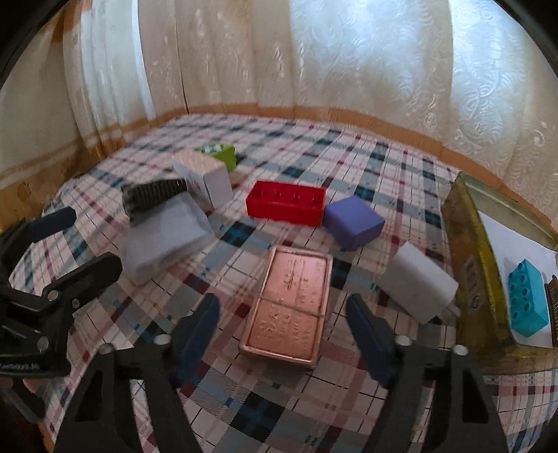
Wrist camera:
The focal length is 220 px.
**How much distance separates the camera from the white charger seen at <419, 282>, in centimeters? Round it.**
11

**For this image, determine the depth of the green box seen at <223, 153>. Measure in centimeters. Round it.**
23

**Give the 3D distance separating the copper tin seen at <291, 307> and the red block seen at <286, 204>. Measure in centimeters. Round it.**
8

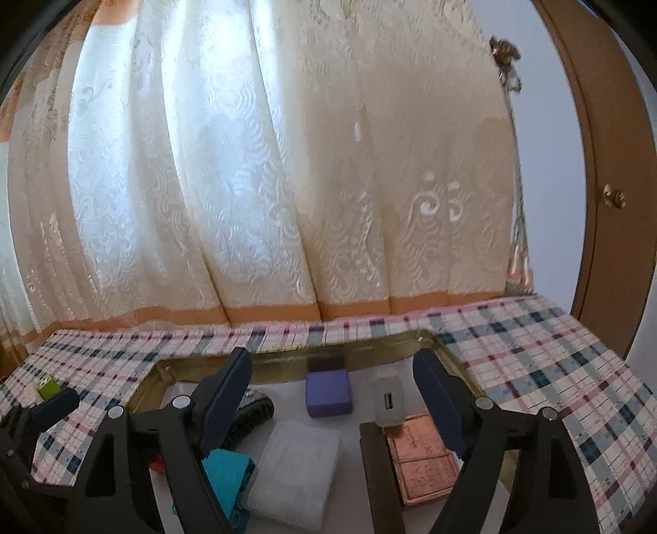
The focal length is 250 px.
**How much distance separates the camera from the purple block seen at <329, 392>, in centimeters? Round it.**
20

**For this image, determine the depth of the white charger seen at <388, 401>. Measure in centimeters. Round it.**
16

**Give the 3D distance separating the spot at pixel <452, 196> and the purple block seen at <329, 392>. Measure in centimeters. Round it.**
27

